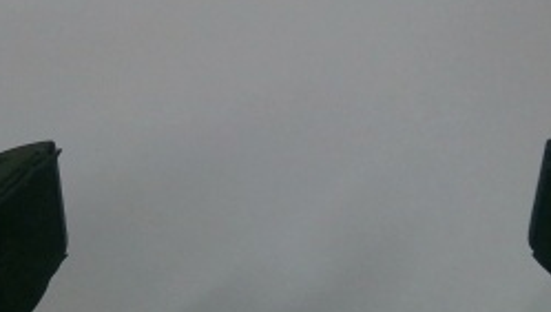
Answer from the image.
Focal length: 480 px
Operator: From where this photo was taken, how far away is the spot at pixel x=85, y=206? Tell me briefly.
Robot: In camera coordinates, the spot at pixel x=85, y=206 has a depth of 159 mm.
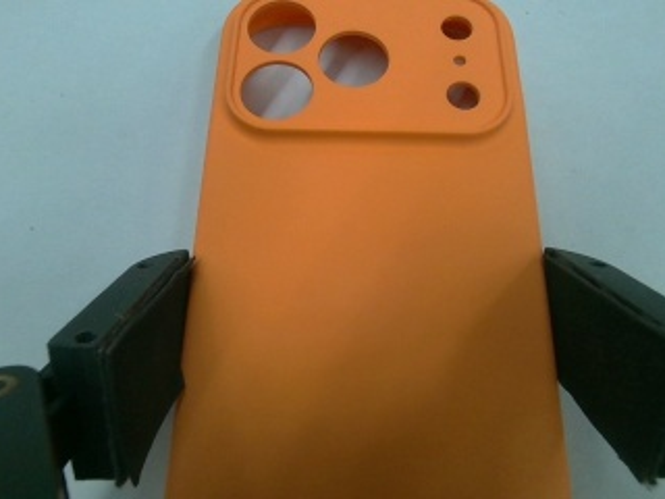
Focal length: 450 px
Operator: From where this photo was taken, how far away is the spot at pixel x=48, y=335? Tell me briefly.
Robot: In camera coordinates, the spot at pixel x=48, y=335 has a depth of 102 mm.
